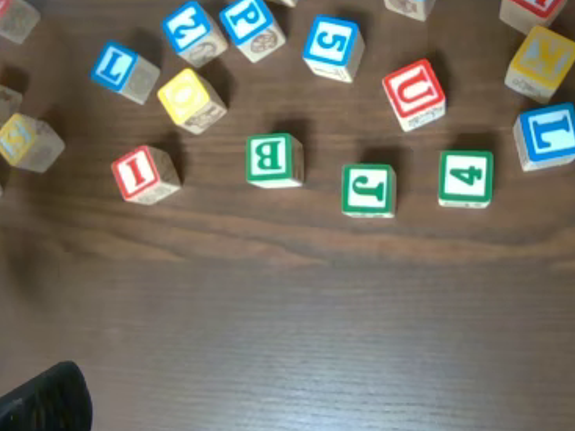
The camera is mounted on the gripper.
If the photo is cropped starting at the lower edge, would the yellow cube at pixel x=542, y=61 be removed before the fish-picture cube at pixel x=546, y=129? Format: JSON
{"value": "no"}

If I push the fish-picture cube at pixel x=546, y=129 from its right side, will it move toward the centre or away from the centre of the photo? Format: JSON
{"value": "toward the centre"}

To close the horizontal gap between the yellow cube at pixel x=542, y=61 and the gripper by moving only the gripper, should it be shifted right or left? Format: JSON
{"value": "right"}

